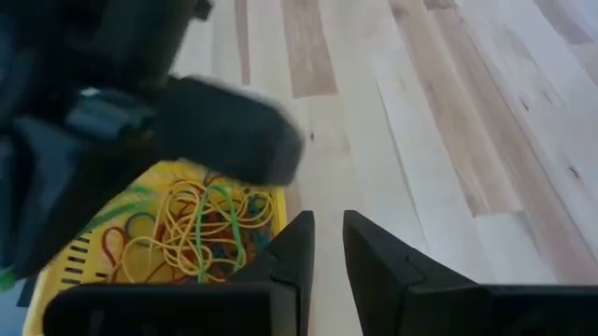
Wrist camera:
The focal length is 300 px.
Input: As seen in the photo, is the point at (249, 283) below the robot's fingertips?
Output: Yes.
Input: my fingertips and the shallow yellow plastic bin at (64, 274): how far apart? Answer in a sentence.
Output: Right now, the shallow yellow plastic bin at (64, 274) is 7.4 inches from the gripper tips.
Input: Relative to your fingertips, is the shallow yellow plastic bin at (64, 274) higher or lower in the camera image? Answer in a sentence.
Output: In the camera image, the shallow yellow plastic bin at (64, 274) appears lower than the fingertips.
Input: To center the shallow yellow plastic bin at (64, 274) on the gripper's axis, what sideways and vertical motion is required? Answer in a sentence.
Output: In gripper coordinates, pointing the fingers straight at the shallow yellow plastic bin at (64, 274) calls for a shift of 6.4 inches to the left and 3.0 inches down.
